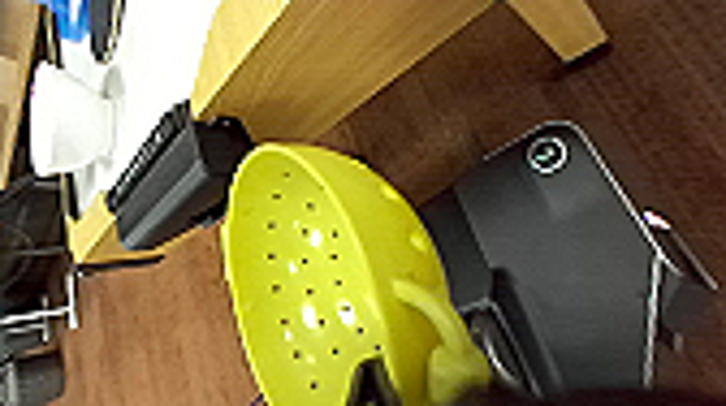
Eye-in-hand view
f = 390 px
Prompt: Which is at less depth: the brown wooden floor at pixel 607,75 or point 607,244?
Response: point 607,244

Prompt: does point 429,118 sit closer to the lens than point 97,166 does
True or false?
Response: false

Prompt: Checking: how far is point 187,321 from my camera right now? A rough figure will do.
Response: 203 cm

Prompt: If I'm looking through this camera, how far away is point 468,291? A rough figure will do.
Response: 71 cm

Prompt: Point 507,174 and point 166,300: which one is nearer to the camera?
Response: point 507,174

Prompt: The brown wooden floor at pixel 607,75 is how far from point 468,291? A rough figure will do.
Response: 52 cm

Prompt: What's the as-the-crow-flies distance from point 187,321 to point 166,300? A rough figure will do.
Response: 29 cm

